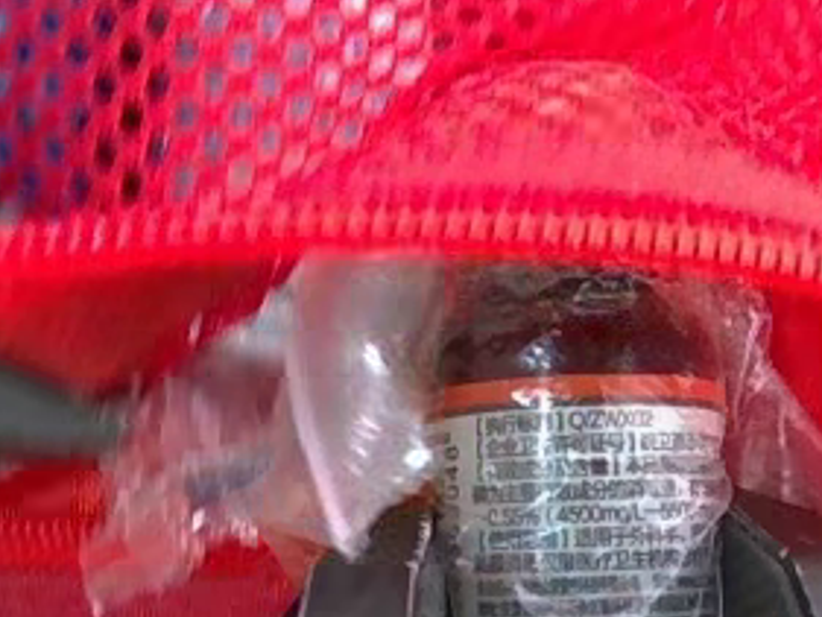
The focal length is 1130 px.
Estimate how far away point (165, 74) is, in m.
0.103
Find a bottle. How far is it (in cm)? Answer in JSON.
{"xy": [577, 413], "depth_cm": 8.5}
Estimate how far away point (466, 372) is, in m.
0.088
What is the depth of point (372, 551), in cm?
8.1
